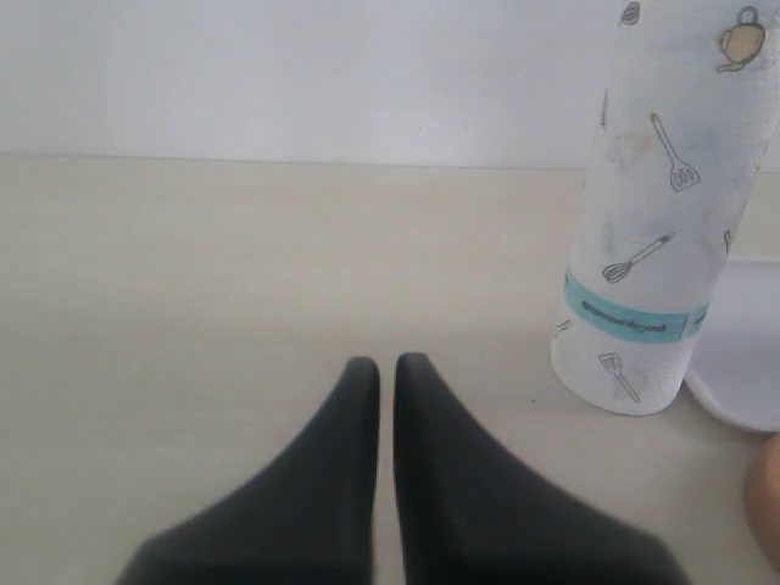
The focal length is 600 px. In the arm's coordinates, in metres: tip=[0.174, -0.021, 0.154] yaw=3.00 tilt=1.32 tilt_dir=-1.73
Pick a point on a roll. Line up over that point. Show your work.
Roll: pixel (646, 244)
Going straight down, the gripper lands: below the picture
Offset right in the picture ≈ 0.137 m
Offset up in the picture ≈ 0.182 m
Picture right, in the arm's axes = (cos(yaw), sin(yaw)) = (cos(3.00), sin(3.00)) = (-0.990, 0.141)
Picture up, in the arm's axes = (-sin(yaw), cos(yaw)) = (-0.141, -0.990)
Move = offset right × picture right + offset up × picture up = 0.137 × (-0.990, 0.141) + 0.182 × (-0.141, -0.990) = (-0.161, -0.161) m
New position = tip + move = (0.174, -0.021) + (-0.161, -0.161) = (0.013, -0.182) m
Length of the move = √((-0.161)² + (-0.161)²) = 0.228 m
Lined up before moving (within 0.02 m)? 0.228 ≥ 0.02, so no
